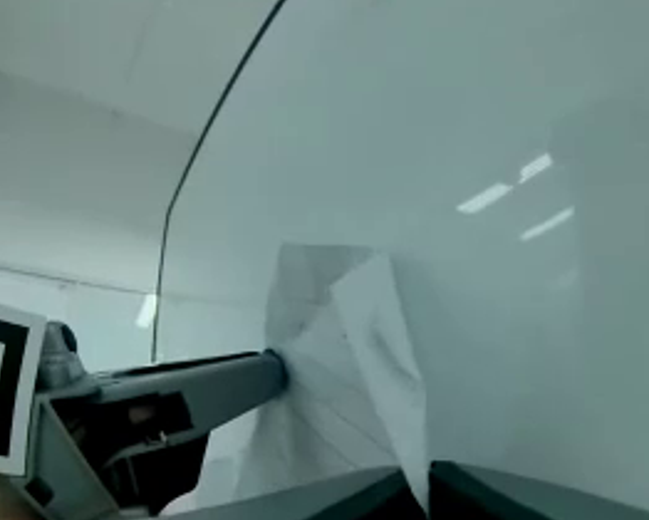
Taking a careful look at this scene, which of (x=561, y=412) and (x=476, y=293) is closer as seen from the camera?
(x=561, y=412)

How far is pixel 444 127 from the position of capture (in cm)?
15.0

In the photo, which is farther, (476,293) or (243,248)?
(243,248)

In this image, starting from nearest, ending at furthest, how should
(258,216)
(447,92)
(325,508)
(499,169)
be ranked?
(325,508) → (499,169) → (447,92) → (258,216)

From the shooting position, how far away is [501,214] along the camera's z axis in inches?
4.56

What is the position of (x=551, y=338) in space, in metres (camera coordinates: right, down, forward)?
(0.063, 0.022, 0.091)

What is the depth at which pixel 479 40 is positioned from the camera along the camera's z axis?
0.143 meters

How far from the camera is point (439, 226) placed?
5.54 inches

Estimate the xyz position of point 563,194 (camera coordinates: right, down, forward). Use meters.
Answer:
(0.071, -0.021, 0.097)

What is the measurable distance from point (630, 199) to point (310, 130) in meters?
0.231

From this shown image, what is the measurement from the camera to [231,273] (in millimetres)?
366

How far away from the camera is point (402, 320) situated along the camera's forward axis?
0.482 feet

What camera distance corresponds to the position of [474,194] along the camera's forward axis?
12.9 centimetres

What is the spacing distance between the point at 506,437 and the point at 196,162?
28.58 inches

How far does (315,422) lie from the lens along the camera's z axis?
0.188m

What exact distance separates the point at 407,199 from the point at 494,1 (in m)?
0.101

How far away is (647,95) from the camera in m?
0.077

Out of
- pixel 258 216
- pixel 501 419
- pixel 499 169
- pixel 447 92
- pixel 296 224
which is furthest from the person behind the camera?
pixel 258 216

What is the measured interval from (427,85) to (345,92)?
0.085 m

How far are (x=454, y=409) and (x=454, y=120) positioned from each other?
0.116 meters

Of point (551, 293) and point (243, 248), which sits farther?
point (243, 248)

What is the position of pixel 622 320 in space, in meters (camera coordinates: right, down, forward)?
(0.075, 0.015, 0.074)

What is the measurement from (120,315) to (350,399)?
2713mm
